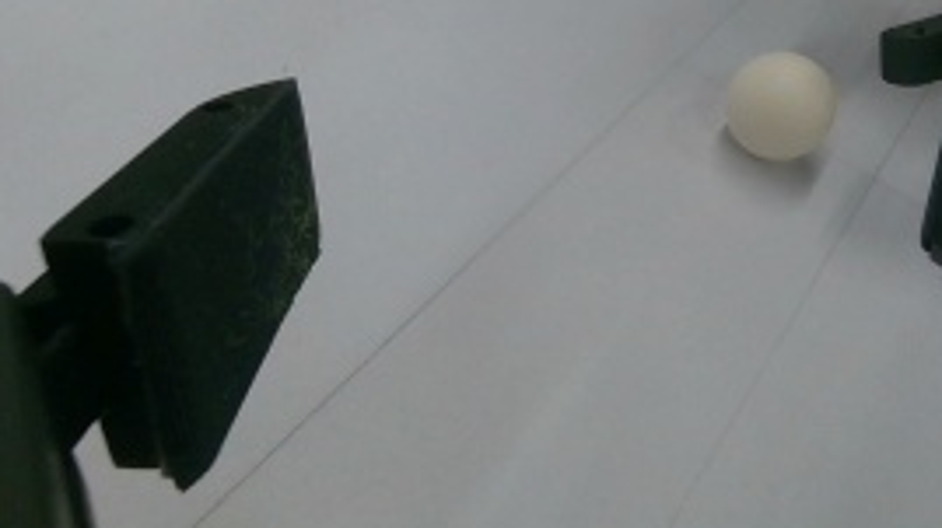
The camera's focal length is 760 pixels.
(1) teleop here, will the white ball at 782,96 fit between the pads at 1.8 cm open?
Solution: no
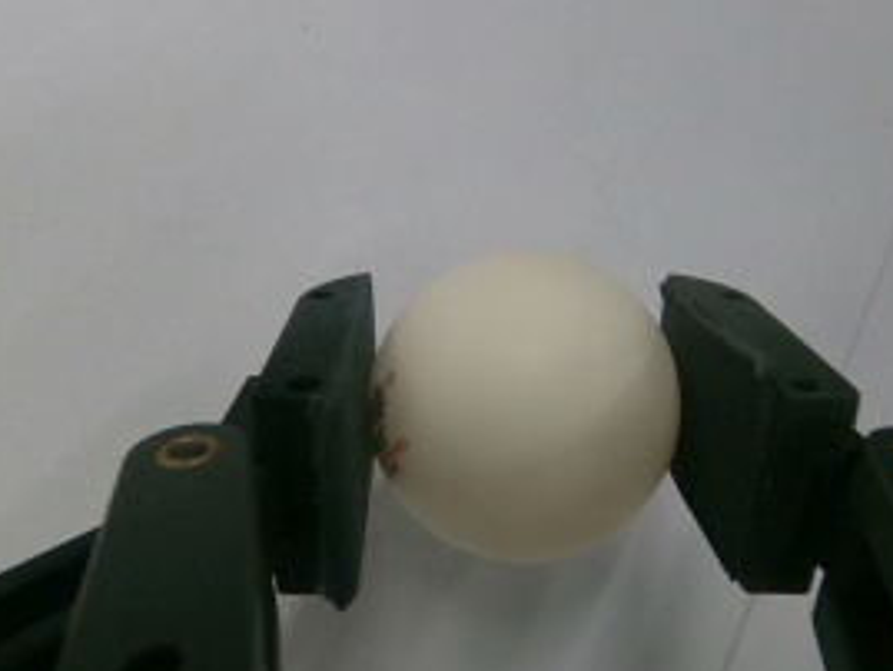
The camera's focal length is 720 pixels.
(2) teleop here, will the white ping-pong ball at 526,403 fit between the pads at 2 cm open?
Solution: no
